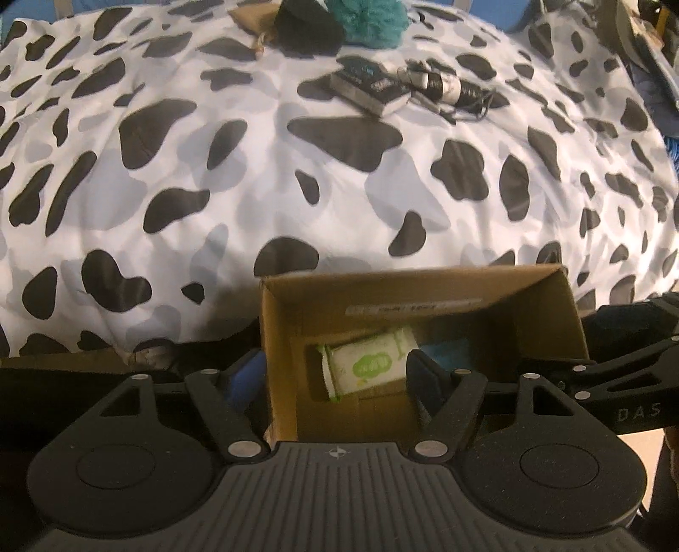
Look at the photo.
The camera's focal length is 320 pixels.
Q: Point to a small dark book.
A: (369,87)
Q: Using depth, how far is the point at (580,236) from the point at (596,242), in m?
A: It comes to 0.044 m.
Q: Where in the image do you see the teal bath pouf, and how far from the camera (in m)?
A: (369,18), 0.303 m
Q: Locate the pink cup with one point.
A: This photo doesn't show any pink cup.
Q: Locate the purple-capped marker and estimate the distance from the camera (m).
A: I can't answer that: there isn't a purple-capped marker in the photo.
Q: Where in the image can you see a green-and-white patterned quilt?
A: I don't see the green-and-white patterned quilt anywhere in the frame.
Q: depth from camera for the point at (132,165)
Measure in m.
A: Roughly 0.223 m from the viewpoint.
